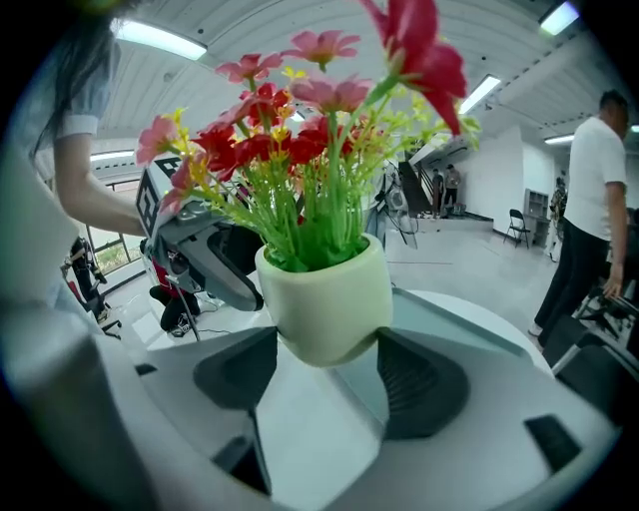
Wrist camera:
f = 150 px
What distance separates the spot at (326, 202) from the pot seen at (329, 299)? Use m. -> 0.050 metres.
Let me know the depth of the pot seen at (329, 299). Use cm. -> 7.4 centimetres.
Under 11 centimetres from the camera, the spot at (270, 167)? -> Yes.
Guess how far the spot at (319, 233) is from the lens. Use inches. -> 3.3 inches.
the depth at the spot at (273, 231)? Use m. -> 0.081 metres.
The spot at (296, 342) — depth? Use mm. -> 86 millimetres.
